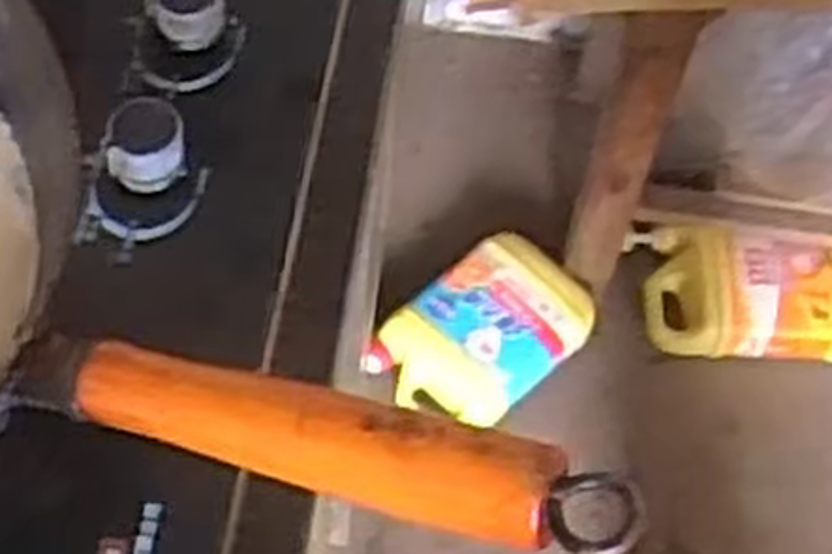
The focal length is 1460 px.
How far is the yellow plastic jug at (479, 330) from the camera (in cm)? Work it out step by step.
Edge pixels: (398, 405), (556, 262)
Actual size ~ 21.6 cm
Apparent size = sqrt((556 - 398)**2 + (405 - 262)**2) = 213 px
Depth = focal length * actual size / apparent size = 1460 * 21.6 / 213 = 148.1 cm
